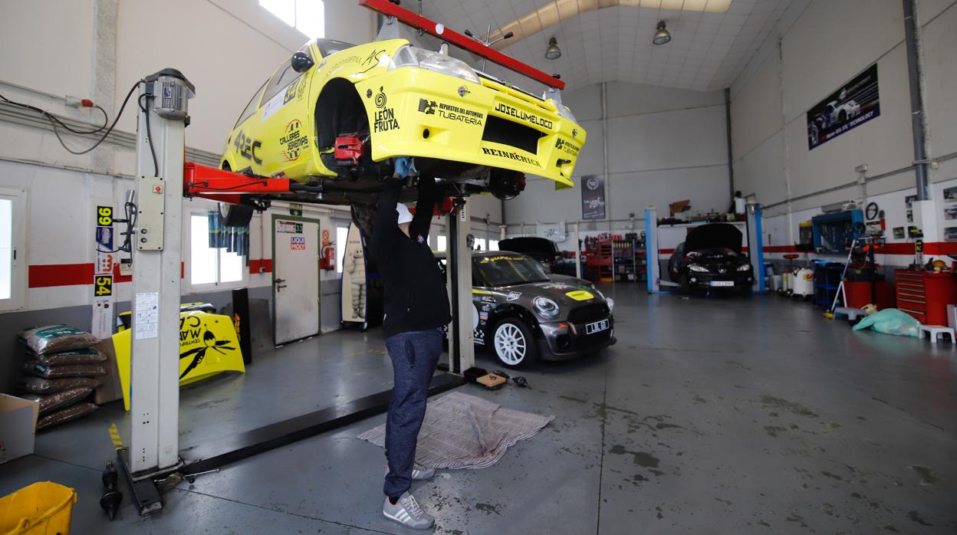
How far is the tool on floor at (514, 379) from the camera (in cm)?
339.6
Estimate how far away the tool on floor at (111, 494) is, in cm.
177.5
